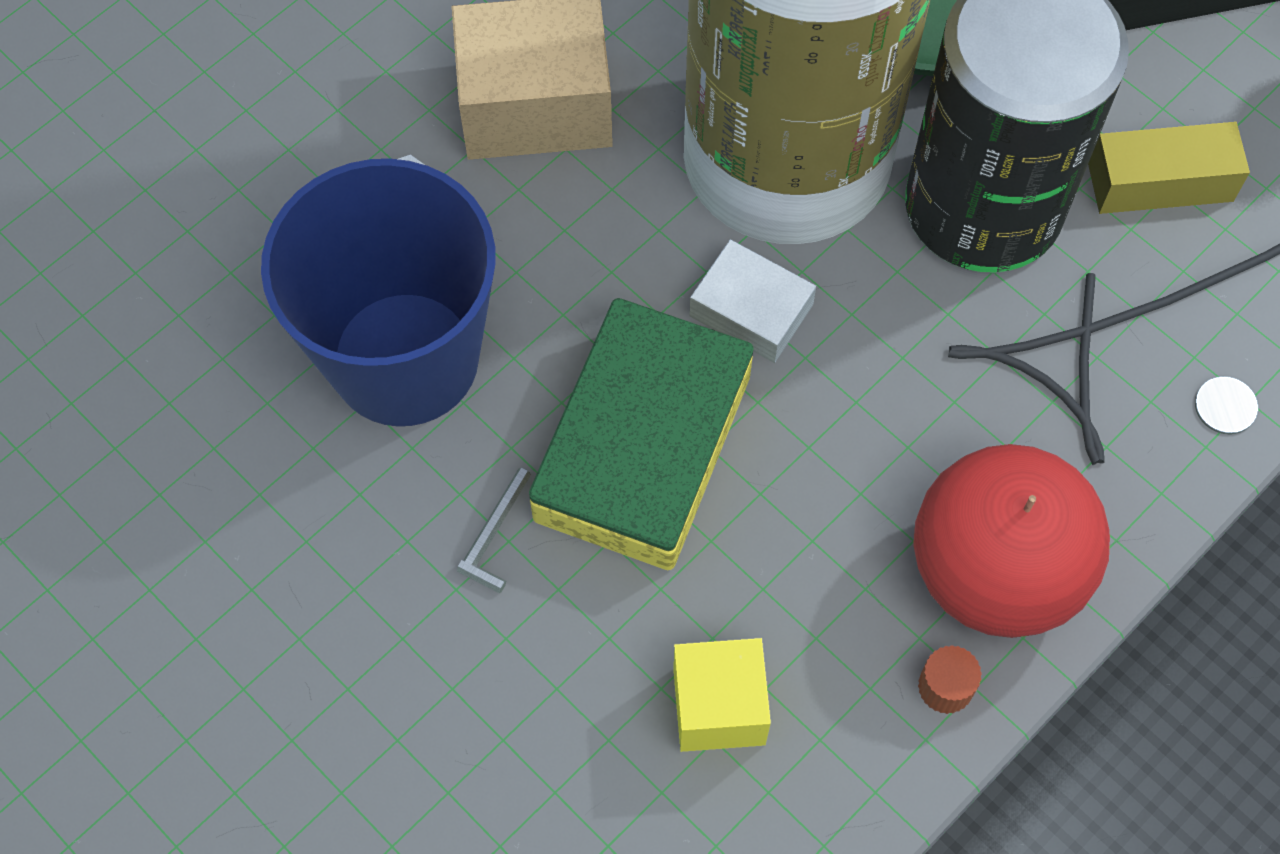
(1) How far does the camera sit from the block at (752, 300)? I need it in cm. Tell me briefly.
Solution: Maybe 76.2 cm.
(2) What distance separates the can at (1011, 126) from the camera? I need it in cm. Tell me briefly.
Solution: That's 68.4 cm.
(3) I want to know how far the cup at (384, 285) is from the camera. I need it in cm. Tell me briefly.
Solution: Looks like 77.2 cm.
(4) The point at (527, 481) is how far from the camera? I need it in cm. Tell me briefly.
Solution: Roughly 75.1 cm from the viewpoint.
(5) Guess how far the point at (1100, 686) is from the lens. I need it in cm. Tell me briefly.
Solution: The camera is 154.0 cm from the point at (1100, 686).
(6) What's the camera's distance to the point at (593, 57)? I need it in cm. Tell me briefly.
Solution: 77.8 cm from the camera.
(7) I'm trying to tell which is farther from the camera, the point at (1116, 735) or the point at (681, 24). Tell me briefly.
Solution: The point at (1116, 735) is further away.
